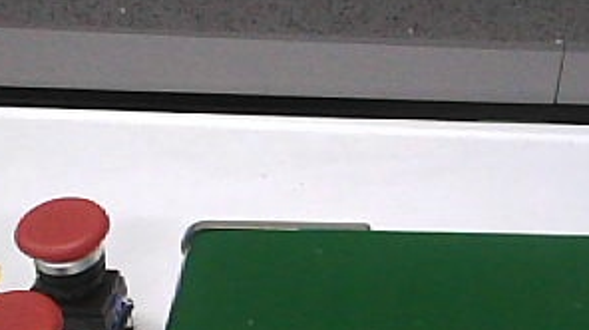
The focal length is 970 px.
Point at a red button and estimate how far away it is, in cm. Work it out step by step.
Pixel: (60, 231)
Endpoints: (16, 229), (108, 229)
Span in pixels = 108 - 16 = 92 px
Actual span ≈ 3.7 cm
Depth = focal length · actual span / span in pixels = 970 · 3.7 / 92 = 39.0 cm
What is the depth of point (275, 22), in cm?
56.5
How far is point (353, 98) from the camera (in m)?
0.60
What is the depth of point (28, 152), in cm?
57.4
